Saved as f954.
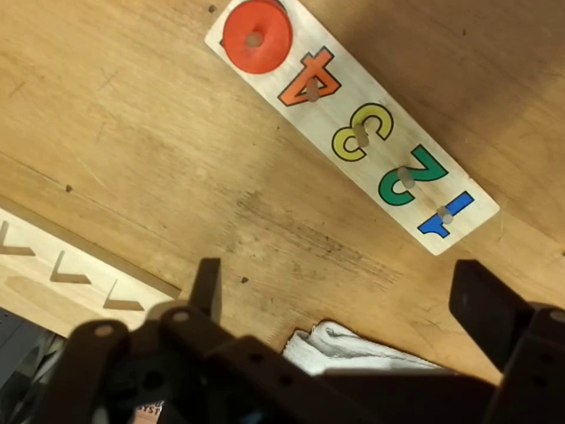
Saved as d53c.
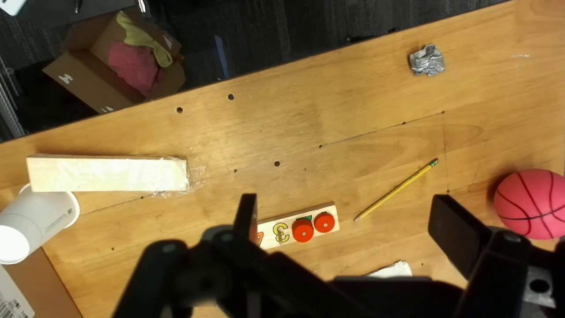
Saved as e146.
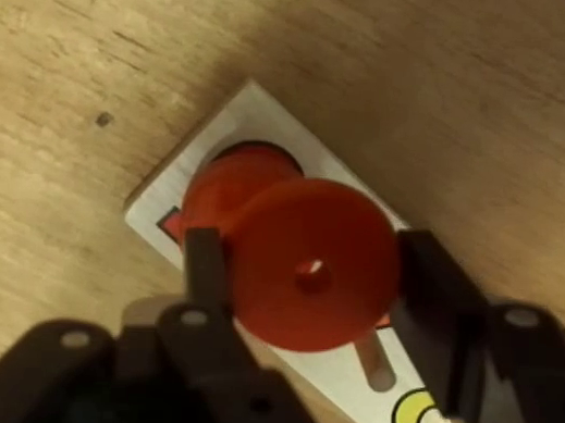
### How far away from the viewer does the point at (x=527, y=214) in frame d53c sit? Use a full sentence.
From where the picture was taken, the point at (x=527, y=214) in frame d53c is about 519 mm away.

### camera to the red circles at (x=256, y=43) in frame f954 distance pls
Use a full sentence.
From where the picture was taken, the red circles at (x=256, y=43) in frame f954 is about 255 mm away.

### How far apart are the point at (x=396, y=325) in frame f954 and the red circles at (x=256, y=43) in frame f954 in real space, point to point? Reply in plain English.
Straight-line distance, the point at (x=396, y=325) in frame f954 to the red circles at (x=256, y=43) in frame f954: 240 mm.

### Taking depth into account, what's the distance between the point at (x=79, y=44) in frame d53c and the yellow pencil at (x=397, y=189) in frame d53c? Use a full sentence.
Between the point at (x=79, y=44) in frame d53c and the yellow pencil at (x=397, y=189) in frame d53c, the distance is 1147 mm.

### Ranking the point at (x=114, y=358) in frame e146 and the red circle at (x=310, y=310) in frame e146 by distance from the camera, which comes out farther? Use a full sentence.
Between the point at (x=114, y=358) in frame e146 and the red circle at (x=310, y=310) in frame e146, the one lying at greater depth is the red circle at (x=310, y=310) in frame e146.

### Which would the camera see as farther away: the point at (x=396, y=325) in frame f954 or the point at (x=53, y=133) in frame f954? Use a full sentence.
Seen from the camera, of the point at (x=396, y=325) in frame f954 and the point at (x=53, y=133) in frame f954 the further one is the point at (x=396, y=325) in frame f954.

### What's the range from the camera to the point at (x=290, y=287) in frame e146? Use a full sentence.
From the lens, the point at (x=290, y=287) in frame e146 is about 162 mm away.

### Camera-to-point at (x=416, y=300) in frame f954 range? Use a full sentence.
The point at (x=416, y=300) in frame f954 is at a depth of 343 mm.

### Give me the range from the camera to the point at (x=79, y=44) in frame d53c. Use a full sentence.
The point at (x=79, y=44) in frame d53c lies at roughly 1117 mm from the camera.

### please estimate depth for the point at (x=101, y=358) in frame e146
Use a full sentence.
The z-distance from the camera to the point at (x=101, y=358) in frame e146 is 115 mm.

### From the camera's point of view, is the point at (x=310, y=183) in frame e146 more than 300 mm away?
no

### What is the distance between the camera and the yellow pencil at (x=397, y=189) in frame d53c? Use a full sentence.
The yellow pencil at (x=397, y=189) in frame d53c lies at roughly 572 mm from the camera.

